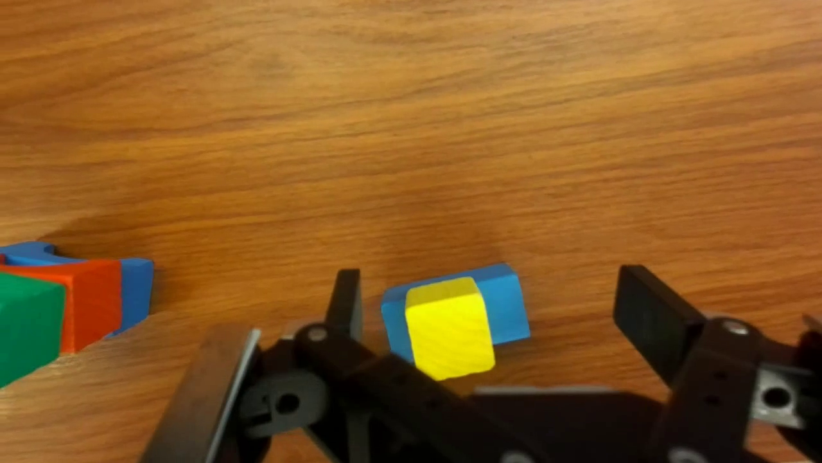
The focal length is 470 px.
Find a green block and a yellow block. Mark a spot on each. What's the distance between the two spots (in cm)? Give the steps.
Green block: pixel (33, 298), depth: about 15.6 cm
Yellow block: pixel (446, 317), depth: about 17.2 cm
Offset in the image plane: about 13.8 cm
Depth offset = 17.2 - 15.6 = 1.6 cm
Straight-line distance = sqrt(offset in the image plane^2 + depth offset^2) = sqrt(13.8^2 + 1.6^2) = 13.9 cm
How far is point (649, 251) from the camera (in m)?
0.226
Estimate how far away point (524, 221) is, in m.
0.225
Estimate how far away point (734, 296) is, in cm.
22.7
